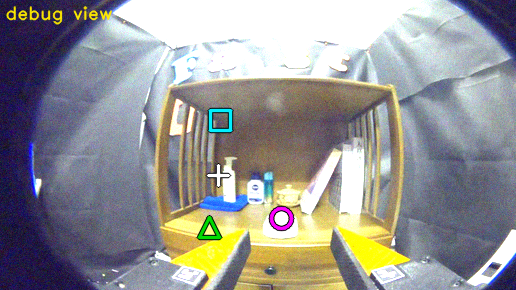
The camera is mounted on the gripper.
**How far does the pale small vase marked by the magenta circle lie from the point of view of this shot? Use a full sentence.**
From the lens, the pale small vase marked by the magenta circle is about 12.9 inches away.

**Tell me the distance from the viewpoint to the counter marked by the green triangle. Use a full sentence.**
The distance from the camera to the counter marked by the green triangle is 14.3 inches.

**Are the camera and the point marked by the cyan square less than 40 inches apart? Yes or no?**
yes

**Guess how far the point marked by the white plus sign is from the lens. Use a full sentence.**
The point marked by the white plus sign is at a depth of 27.2 inches.

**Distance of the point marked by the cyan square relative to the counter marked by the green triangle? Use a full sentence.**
The actual distance between the counter marked by the green triangle and the point marked by the cyan square is close to 19.0 inches.

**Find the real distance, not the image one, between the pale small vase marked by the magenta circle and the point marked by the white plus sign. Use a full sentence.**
The estimated distance from the point marked by the white plus sign to the pale small vase marked by the magenta circle is 16.6 inches.

